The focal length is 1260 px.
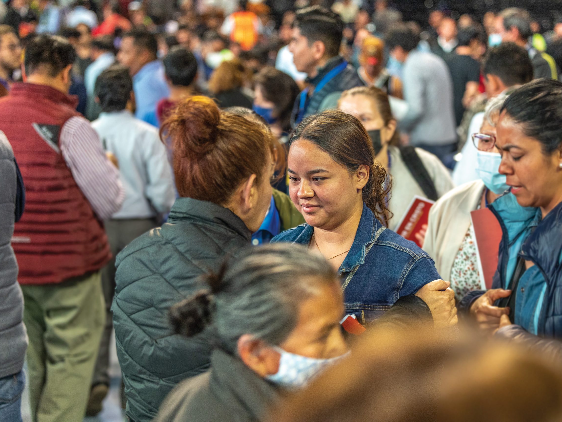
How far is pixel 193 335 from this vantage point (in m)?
2.64

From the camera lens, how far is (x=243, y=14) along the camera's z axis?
20.9 meters

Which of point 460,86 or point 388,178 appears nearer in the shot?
point 388,178

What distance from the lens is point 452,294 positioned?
3.62 meters

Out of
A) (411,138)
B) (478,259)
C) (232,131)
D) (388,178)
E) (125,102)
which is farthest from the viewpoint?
(411,138)

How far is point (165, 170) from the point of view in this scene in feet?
25.7

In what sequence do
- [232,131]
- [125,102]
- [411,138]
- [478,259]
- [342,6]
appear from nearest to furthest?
[232,131] < [478,259] < [125,102] < [411,138] < [342,6]

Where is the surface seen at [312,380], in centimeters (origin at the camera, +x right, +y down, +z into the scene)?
(5, 28, 211)

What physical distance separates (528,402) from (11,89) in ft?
17.8

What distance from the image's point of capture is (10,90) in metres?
6.83

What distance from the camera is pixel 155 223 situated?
8.24m

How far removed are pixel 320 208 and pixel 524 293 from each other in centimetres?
70

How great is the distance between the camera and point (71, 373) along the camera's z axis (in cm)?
650

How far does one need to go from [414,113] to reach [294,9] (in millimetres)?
13492

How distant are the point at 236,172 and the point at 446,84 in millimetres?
8977

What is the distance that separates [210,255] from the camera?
336 centimetres

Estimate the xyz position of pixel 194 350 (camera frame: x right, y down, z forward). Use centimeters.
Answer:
(-22, 36, 324)

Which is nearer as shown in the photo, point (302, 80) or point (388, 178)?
point (388, 178)

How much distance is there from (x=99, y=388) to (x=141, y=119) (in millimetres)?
2917

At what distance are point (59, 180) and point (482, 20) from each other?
1981 centimetres

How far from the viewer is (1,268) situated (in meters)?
4.37

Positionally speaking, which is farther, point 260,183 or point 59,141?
point 59,141

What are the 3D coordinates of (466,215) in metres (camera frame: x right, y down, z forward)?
(0.74, 0.02, 5.05)
